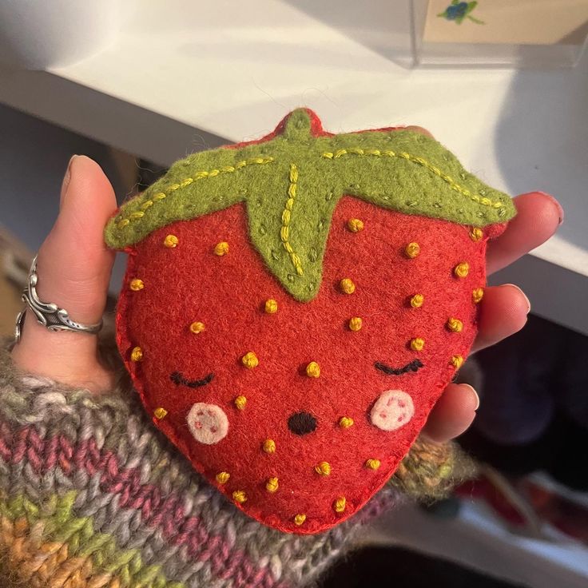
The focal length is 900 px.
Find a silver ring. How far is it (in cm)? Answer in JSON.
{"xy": [48, 311], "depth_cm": 23.6}
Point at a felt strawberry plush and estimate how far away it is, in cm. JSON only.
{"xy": [303, 310], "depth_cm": 20.9}
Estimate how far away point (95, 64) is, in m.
0.28
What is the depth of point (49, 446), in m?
0.23
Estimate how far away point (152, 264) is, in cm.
21.6
